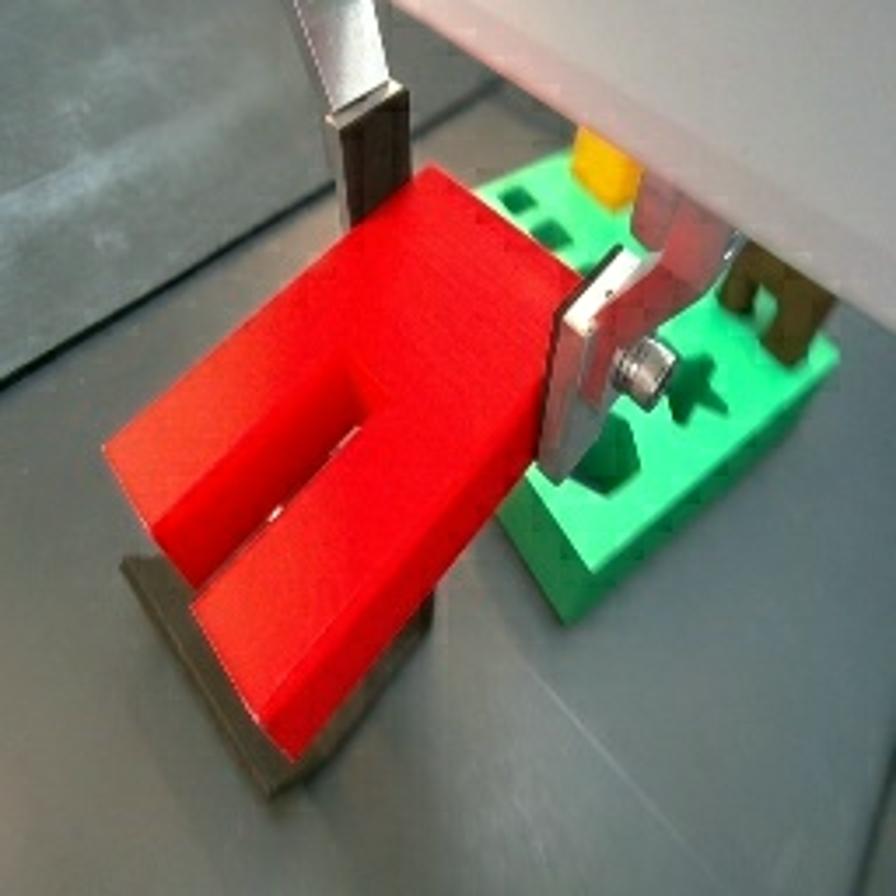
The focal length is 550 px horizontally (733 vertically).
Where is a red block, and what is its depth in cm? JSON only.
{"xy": [320, 474], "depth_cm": 12.4}
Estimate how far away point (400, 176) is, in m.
0.162
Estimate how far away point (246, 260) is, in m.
0.439
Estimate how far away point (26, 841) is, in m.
0.244
